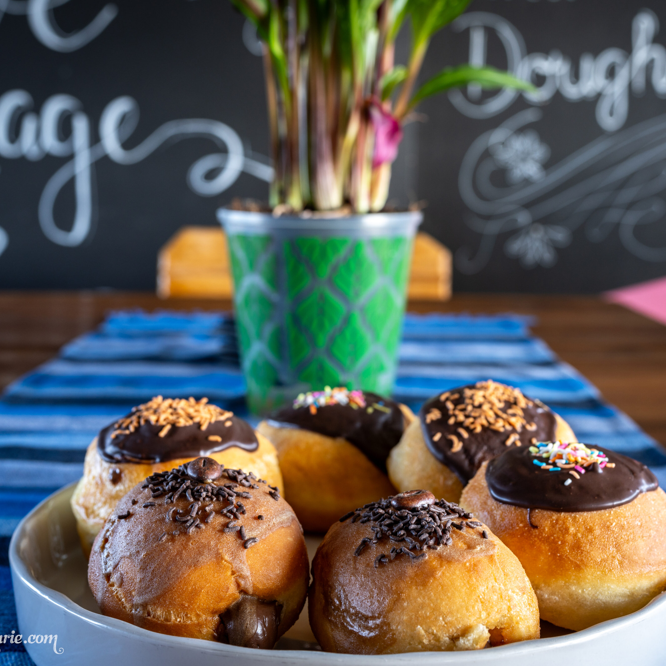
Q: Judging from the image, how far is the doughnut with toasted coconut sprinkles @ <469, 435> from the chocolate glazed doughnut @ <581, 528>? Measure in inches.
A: around 2.8 inches
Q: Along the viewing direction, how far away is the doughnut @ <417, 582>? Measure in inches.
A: around 12.7 inches
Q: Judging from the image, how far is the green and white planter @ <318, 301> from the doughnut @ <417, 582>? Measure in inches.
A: around 11.0 inches
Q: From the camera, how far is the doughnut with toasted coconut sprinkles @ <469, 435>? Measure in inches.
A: around 16.3 inches
